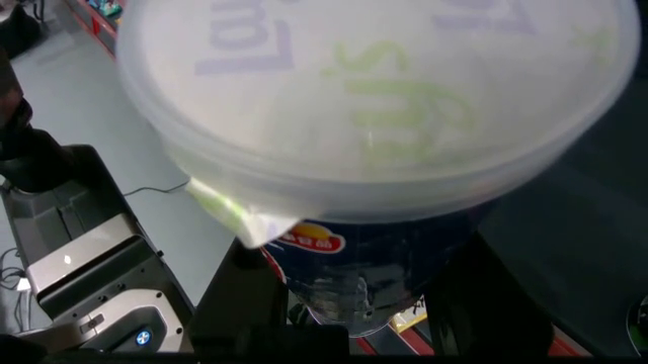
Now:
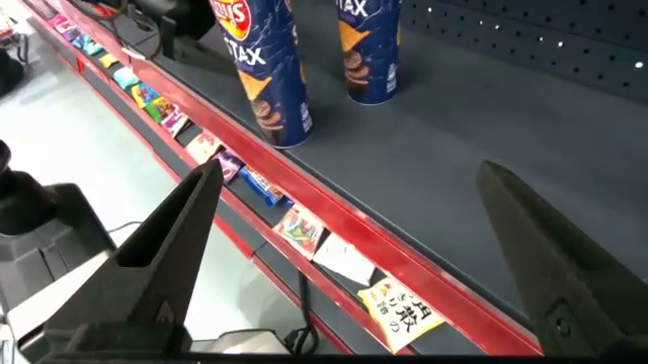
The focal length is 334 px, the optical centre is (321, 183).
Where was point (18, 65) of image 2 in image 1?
[34, 23]
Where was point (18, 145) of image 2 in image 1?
[35, 105]
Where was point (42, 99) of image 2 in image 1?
[58, 60]
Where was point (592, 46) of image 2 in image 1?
out of view
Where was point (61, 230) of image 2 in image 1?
[78, 191]
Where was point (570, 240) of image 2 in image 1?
on the gripper
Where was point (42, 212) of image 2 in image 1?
[59, 173]
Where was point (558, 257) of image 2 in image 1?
on the gripper
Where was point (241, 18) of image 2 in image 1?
out of view
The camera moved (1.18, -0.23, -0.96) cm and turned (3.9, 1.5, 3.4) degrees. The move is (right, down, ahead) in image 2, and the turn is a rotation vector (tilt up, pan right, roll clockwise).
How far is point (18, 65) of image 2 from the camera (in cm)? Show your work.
In image 1: (34, 23)
Lens distortion: small
Without the rotation = (34, 23) rotated by (-3.9, -1.5, -3.4) degrees = (19, 64)
Shift in x = 19 - 18 = 1 px, too small to triangulate
Estimated depth: about 235.7 cm
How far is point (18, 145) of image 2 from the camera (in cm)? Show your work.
In image 1: (35, 105)
Lens distortion: small
Without the rotation = (35, 105) rotated by (-3.9, -1.5, -3.4) degrees = (20, 145)
Shift in x = 20 - 18 = 2 px, too small to triangulate
Estimated depth: about 203.2 cm
